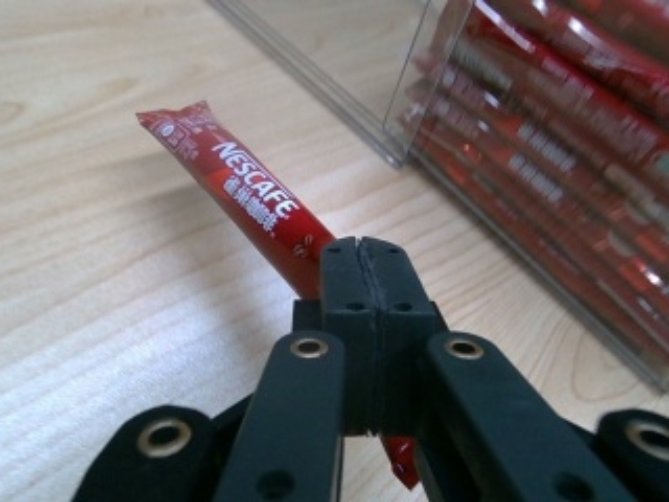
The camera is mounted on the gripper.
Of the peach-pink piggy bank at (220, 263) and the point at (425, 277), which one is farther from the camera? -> not visible
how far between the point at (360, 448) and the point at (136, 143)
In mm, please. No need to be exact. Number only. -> 150
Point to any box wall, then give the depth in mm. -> (592, 134), 154 mm
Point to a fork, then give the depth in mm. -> no fork visible
